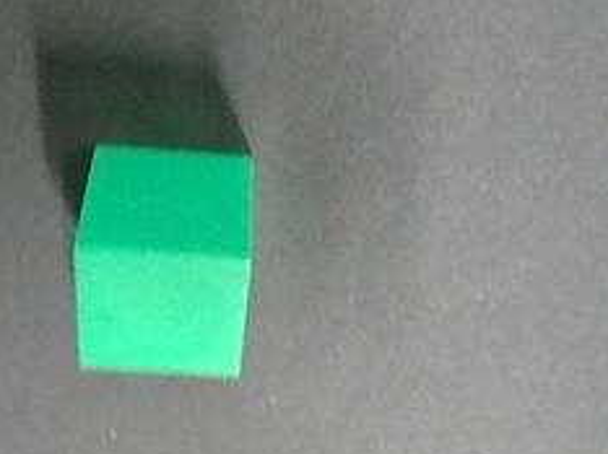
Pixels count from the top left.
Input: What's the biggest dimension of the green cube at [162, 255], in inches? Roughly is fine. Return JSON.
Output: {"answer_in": 2}
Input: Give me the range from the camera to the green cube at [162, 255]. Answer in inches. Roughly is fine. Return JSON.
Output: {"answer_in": 8}
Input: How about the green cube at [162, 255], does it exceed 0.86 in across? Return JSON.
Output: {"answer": true}
